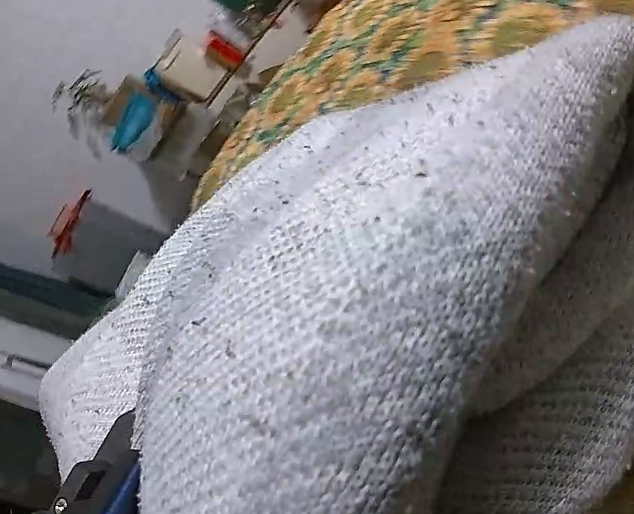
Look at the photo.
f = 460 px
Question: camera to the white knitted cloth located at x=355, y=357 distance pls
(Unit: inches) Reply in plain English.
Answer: 2.2 in from the camera.

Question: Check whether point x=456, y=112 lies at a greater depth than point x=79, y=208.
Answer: no

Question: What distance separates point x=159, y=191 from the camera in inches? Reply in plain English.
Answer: Somewhere near 110.8 in.

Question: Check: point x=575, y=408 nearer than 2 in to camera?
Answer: no

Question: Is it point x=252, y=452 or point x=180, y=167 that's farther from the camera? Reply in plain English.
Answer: point x=180, y=167

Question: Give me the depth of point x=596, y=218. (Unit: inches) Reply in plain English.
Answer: Around 2.8 in.

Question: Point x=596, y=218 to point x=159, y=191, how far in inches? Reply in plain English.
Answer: About 116.7 in.

